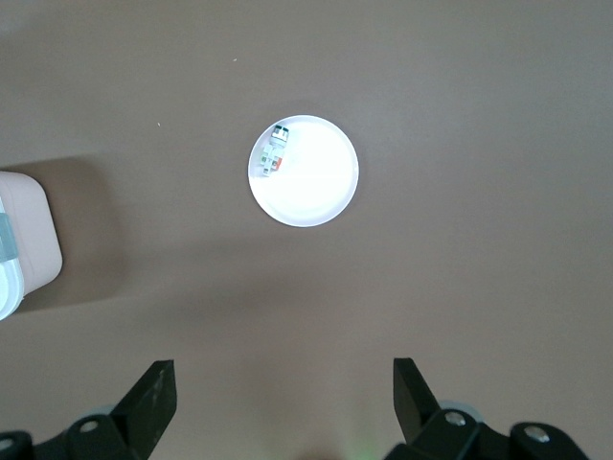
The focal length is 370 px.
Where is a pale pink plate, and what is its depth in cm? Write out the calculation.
Location: (321, 196)
Edges: (303, 115), (303, 227)
Apparent size = 227 - 115 = 112 px
Physical size ≈ 18.6 cm
Depth = focal length × physical size / apparent size = 370 × 18.6 / 112 = 61.4 cm
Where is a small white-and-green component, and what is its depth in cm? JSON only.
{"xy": [273, 152], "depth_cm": 59.9}
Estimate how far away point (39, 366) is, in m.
0.691
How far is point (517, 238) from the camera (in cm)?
64.9
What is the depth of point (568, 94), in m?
0.612
